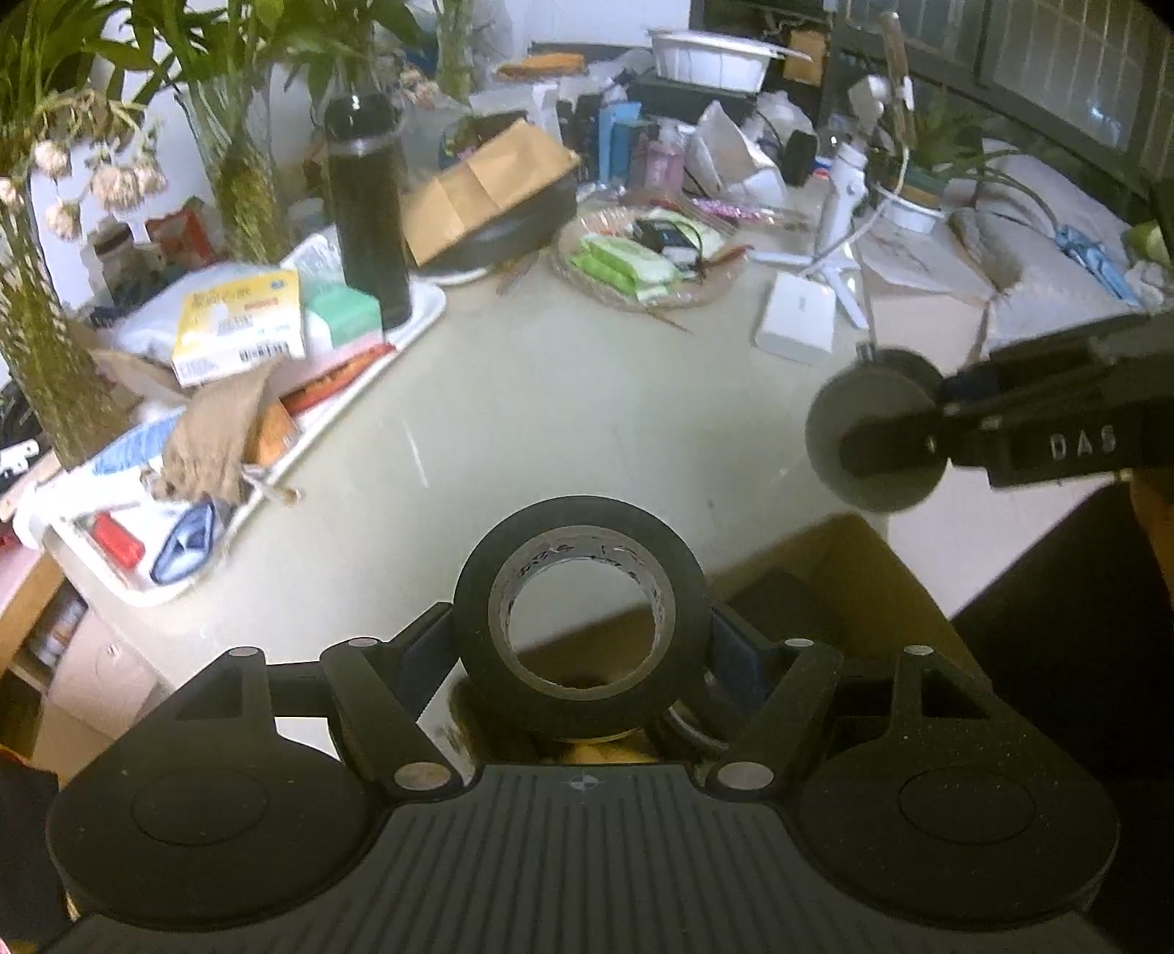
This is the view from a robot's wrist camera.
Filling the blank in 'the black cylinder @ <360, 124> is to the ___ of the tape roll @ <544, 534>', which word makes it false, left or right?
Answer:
Right
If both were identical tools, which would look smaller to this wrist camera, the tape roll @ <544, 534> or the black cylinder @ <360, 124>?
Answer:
The black cylinder
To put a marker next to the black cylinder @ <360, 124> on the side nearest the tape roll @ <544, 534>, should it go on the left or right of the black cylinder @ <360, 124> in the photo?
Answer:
Right
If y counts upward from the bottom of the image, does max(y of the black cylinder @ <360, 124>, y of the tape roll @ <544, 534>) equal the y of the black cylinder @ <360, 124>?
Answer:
Yes
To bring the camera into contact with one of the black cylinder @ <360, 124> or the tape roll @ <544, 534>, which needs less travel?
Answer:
The tape roll
